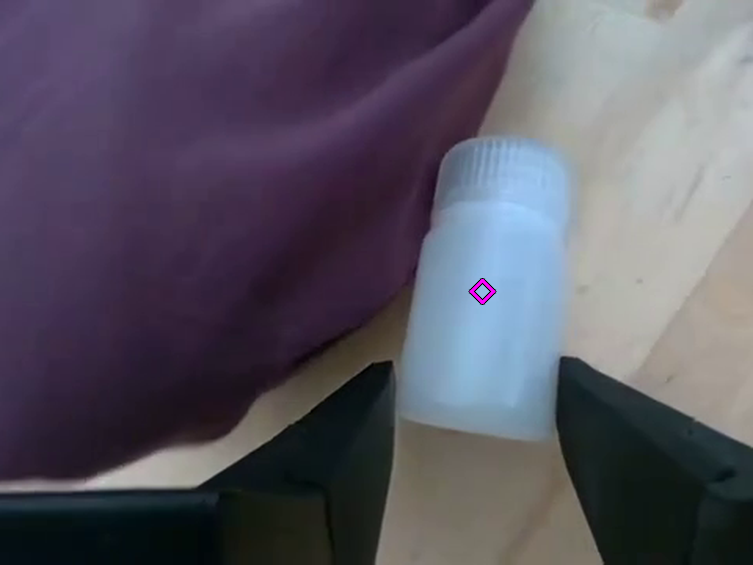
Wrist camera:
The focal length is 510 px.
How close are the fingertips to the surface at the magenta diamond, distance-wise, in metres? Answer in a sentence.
Distance is 0.019 m.
